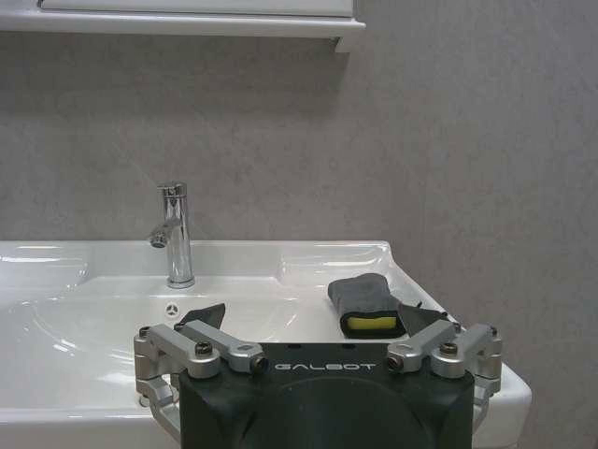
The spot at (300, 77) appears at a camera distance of 69.4 centimetres.
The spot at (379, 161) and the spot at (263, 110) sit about 25.0 centimetres from each other.
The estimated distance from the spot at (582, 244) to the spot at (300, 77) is 69.1 centimetres.
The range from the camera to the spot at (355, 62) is 69.4 centimetres.
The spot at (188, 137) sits 70.6 centimetres from the camera.
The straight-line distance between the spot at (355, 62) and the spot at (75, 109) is 54.0 centimetres.
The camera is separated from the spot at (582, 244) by 77.5 centimetres.
